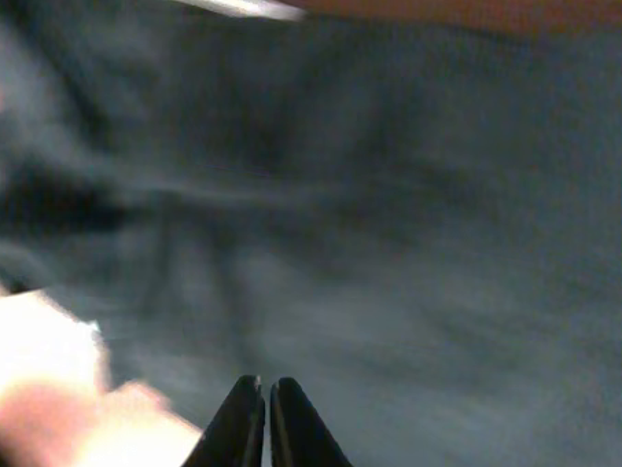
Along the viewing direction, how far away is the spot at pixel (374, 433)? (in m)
Somewhere near 0.185 m.
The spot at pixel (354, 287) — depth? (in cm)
18.2 cm from the camera.
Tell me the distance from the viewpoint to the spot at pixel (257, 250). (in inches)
Around 7.9 in.
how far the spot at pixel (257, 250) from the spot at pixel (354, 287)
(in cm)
Roughly 4.8 cm in a straight line.
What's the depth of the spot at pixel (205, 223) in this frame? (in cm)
I'd estimate 20.9 cm.
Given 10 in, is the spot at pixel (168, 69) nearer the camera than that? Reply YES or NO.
YES
